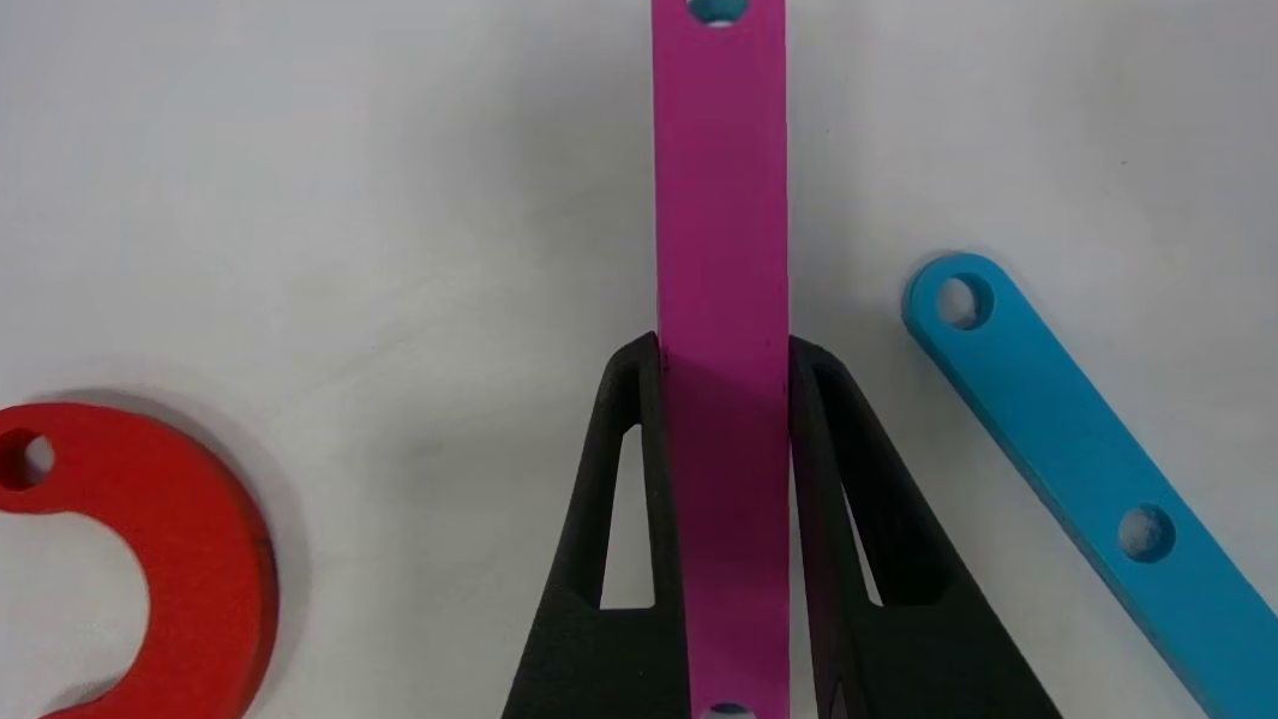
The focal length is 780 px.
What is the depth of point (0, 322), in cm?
13.3
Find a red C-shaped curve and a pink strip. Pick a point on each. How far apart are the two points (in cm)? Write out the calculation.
Red C-shaped curve: pixel (135, 477), depth ≈ 12.5 cm
Pink strip: pixel (721, 129), depth ≈ 10.9 cm
Difference across the image ≈ 10.7 cm
Depth difference = 12.5 - 10.9 = 1.6 cm
Straight-line distance = sqrt(difference across the image^2 + depth difference^2) = sqrt(10.7^2 + 1.6^2) = 10.8 cm
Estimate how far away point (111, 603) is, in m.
0.130
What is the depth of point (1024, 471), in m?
0.133
